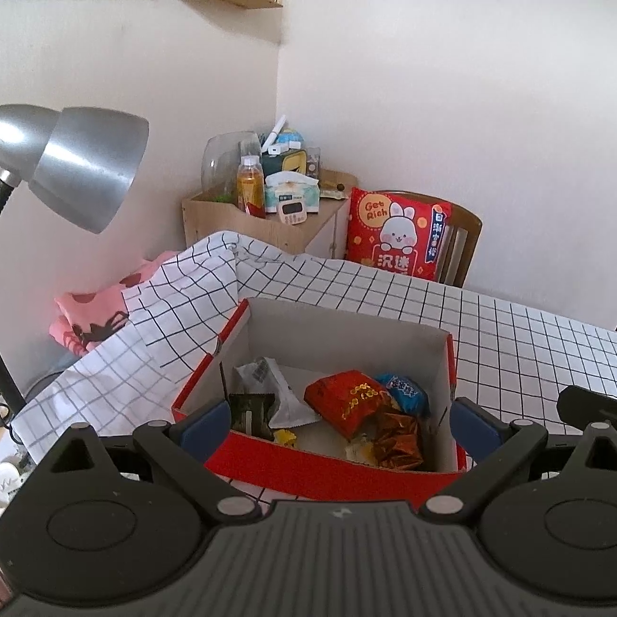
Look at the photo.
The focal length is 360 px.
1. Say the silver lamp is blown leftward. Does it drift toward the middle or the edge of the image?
The edge.
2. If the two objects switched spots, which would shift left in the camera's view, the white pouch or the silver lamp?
The white pouch.
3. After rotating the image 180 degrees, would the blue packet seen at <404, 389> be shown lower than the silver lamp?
No.
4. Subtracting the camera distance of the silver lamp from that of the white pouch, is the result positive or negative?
Positive.
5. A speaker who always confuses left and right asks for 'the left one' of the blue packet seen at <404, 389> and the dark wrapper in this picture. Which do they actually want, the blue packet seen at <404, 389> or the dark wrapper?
The blue packet.
